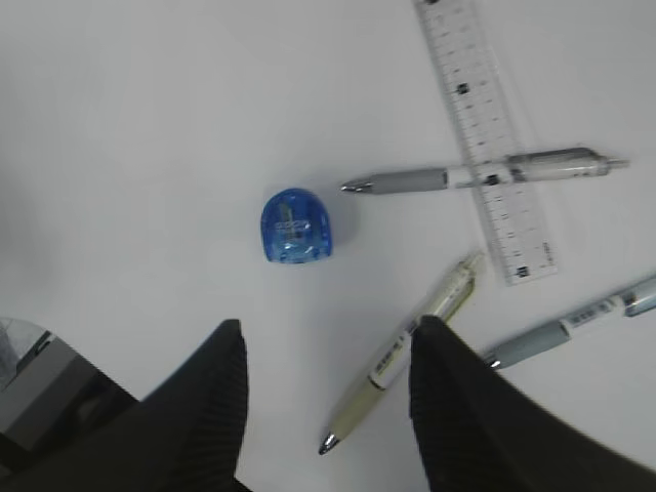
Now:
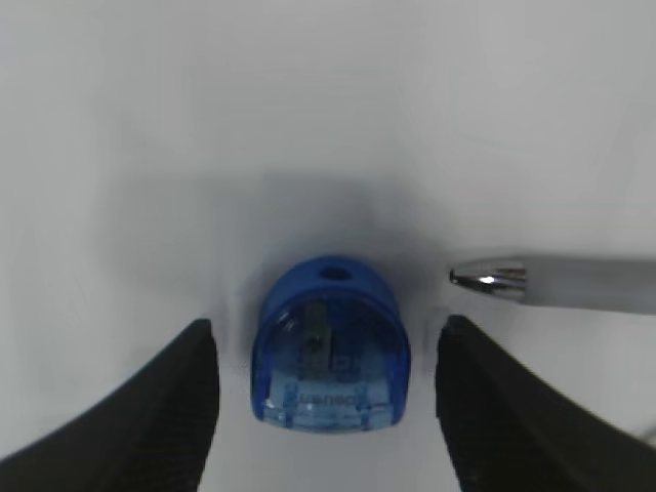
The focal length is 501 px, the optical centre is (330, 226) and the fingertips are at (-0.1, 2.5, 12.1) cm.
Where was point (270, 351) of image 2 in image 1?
[269, 226]
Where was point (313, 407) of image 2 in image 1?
[292, 250]
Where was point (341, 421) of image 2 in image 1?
[306, 256]
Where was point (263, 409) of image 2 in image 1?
[271, 256]
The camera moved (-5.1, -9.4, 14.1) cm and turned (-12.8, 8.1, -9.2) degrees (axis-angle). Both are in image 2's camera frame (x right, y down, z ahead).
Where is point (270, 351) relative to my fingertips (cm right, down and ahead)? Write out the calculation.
Match in image 1: (269, 226)
Lens distortion: small
Corrected for the turn = (269, 226) rotated by (12.8, -8.1, 9.2) degrees = (203, 94)
Shift in y = 94 - 351 = -257 px
Pixels from centre = 94 - 226 = -132 px
Depth = (focal length * move down - pixels from centre * move ahead) / shift = (501 * (-9.4) - (-132) * 14.1) / (-257) = (-4709.4 - (-1861.2)) / (-257) = -2848.2 / (-257) = 11.1 cm
Right of the camera = (x - centre x) * depth / focal length = (270 - 330) * 11.1 / 501 = -1.3 cm
Down from the camera = (y - centre y) * depth / focal length = (351 - 226) * 11.1 / 501 = 2.8 cm
Offset = (right, down, depth) - fingertips = (-1.3, 2.8, 11.1) - (-0.1, 2.5, 12.1) = (-1.2, 0.3, -1.0) cm
If I closed now, would that point be between the fingertips? yes
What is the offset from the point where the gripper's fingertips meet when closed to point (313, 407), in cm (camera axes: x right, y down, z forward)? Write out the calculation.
Match in image 1: (292, 250)
Lens distortion: small
Corrected for the turn = (292, 250) rotated by (12.8, -8.1, 9.2) degrees = (224, 124)
Shift in y = 124 - 407 = -283 px
Pixels from centre = 124 - 226 = -102 px
Depth = (focal length * move down - pixels from centre * move ahead) / shift = (501 * (-9.4) - (-102) * 14.1) / (-283) = (-4709.4 - (-1438.2)) / (-283) = -3271.2 / (-283) = 11.6 cm
Right of the camera = (x - centre x) * depth / focal length = (313 - 330) * 11.6 / 501 = -0.4 cm
Down from the camera = (y - centre y) * depth / focal length = (407 - 226) * 11.6 / 501 = 4.2 cm
Offset = (right, down, depth) - fingertips = (-0.4, 4.2, 11.6) - (-0.1, 2.5, 12.1) = (-0.3, 1.7, -0.5) cm
If I closed now, would that point be between the fingertips? maybe
